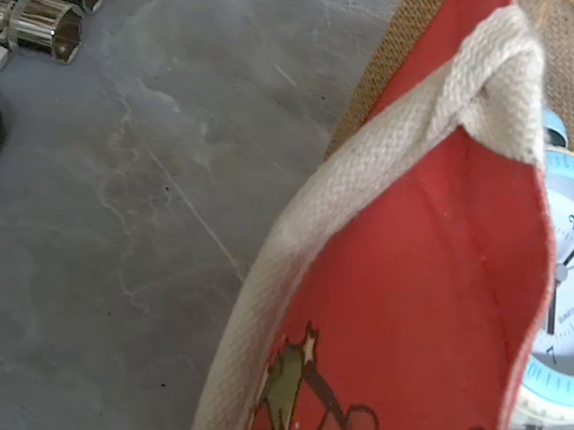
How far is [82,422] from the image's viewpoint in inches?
11.73

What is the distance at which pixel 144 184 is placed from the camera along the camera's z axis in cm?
34.8

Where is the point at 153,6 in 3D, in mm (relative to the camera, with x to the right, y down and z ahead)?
(-77, -123, 397)

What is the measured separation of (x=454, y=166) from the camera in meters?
0.117

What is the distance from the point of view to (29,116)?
13.82 inches

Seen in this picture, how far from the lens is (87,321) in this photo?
0.315 meters

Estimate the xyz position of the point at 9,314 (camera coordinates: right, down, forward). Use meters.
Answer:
(-0.109, 0.037, 0.311)

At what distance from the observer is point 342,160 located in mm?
128

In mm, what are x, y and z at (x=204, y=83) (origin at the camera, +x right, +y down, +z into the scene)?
(-44, -76, 381)

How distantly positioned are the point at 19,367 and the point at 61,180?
0.084m

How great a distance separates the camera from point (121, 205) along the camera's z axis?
340 millimetres

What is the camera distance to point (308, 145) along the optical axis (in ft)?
1.244

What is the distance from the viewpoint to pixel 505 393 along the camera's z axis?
3.59 inches

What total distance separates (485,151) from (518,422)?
87mm

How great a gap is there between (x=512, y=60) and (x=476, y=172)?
2.2 centimetres
